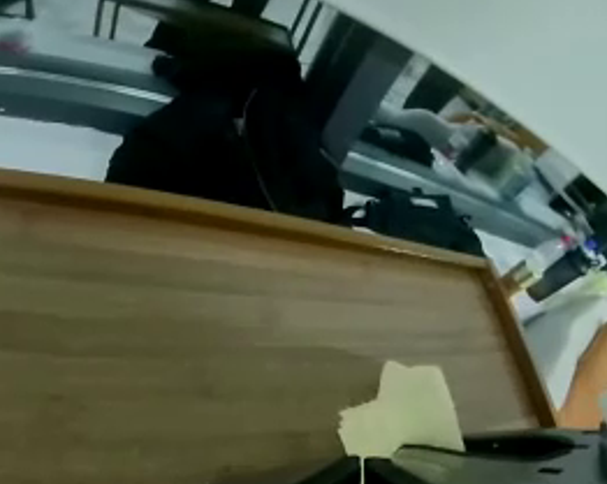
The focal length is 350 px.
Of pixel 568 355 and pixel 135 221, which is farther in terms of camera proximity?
pixel 568 355

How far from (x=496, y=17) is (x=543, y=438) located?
597 millimetres

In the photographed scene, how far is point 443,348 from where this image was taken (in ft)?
0.786

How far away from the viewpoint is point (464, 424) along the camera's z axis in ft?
0.667

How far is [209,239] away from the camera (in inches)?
8.56

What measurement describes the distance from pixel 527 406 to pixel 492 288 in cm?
11.6

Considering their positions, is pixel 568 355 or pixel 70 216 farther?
pixel 568 355

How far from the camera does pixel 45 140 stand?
566 mm

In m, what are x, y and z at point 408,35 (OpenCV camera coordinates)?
(0.149, -0.317, 0.487)

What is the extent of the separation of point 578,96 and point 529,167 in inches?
31.13

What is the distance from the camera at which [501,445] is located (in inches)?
5.79

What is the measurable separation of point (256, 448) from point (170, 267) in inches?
4.27

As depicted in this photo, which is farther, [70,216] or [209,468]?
[70,216]

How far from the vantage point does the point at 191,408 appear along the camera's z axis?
6.10 inches

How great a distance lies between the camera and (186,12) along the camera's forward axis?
3.628 ft

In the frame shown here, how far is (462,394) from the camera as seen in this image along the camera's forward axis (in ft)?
0.718

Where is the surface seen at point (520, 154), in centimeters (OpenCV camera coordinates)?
(90.4, -40.2, 131.9)

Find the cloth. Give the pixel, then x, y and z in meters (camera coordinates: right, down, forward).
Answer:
(399, 411), at (0.051, 0.092, 0.170)
